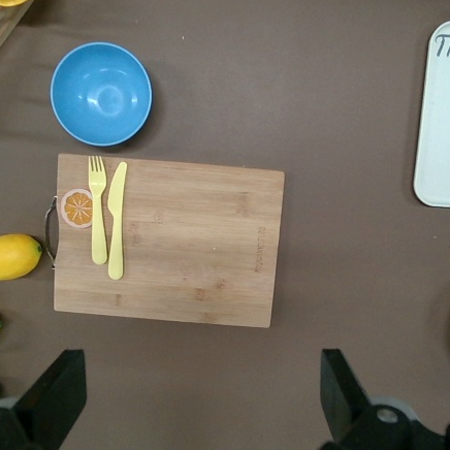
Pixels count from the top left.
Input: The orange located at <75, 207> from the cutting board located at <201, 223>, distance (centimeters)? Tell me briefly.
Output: Approximately 18.6 cm.
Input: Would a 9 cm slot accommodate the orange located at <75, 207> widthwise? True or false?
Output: True.
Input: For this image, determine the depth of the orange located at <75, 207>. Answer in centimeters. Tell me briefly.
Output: Estimated at 58.4 cm.
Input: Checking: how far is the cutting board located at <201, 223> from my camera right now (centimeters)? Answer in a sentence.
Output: I'd say 58.8 cm.
